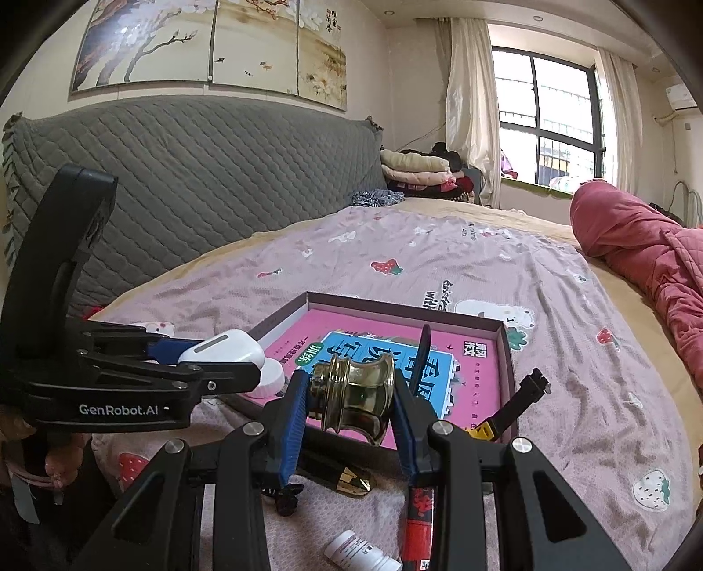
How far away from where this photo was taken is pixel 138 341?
139 millimetres

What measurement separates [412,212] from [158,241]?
1.015 meters

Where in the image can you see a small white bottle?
[360, 554]

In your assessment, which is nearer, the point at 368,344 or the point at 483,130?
the point at 368,344

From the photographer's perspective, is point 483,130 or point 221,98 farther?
point 483,130

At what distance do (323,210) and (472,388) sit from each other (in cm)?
114.3

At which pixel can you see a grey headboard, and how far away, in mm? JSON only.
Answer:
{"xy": [198, 176], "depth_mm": 660}

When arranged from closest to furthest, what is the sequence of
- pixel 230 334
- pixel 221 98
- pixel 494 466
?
pixel 494 466, pixel 230 334, pixel 221 98

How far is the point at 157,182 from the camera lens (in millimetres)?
547

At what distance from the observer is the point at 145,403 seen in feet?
0.243

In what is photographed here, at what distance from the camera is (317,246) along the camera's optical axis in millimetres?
713

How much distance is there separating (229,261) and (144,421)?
57.0 cm

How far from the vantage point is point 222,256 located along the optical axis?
680 mm

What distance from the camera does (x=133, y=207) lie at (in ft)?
1.636

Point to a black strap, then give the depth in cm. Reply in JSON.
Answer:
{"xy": [512, 406], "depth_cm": 16.7}

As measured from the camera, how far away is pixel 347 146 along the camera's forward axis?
1360 mm

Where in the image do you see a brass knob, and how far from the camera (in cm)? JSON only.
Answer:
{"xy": [354, 395], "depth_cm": 10.0}

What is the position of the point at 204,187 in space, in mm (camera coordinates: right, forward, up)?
(-446, 685, 370)

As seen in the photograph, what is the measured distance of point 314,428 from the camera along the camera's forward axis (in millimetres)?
192

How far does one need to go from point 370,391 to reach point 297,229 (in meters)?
0.860

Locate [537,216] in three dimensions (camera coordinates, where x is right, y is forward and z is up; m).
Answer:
(1.950, 2.176, 0.944)
